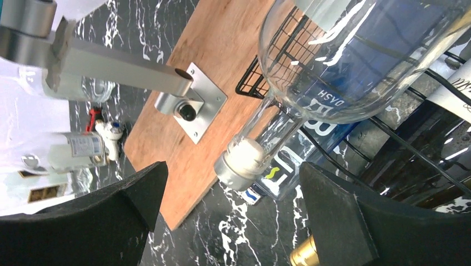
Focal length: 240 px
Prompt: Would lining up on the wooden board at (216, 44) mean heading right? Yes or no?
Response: No

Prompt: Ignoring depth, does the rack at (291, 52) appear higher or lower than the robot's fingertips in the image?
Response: The rack at (291, 52) is higher in the image.

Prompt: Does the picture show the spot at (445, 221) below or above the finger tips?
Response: The spot at (445, 221) appears below the finger tips in the picture.

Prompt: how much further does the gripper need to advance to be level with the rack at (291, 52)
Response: 4 cm along the approach axis.

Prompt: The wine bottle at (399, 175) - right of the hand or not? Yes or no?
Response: Yes

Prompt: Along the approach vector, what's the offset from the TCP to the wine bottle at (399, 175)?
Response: Estimated 2 cm.

